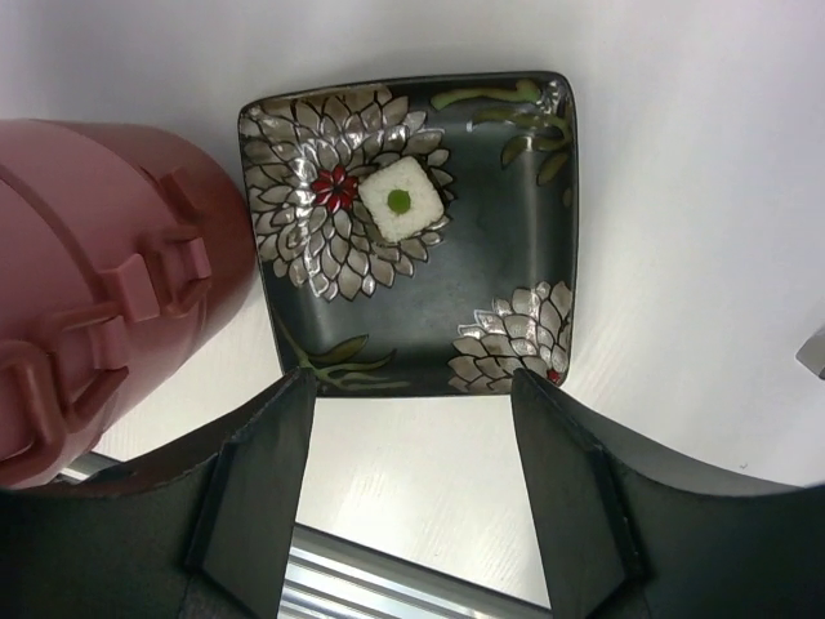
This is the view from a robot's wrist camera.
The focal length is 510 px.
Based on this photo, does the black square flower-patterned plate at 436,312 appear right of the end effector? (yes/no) Yes
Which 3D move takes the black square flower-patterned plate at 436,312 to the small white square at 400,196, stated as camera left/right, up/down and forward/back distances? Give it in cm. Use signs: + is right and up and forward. -2.2, 6.6, -4.5
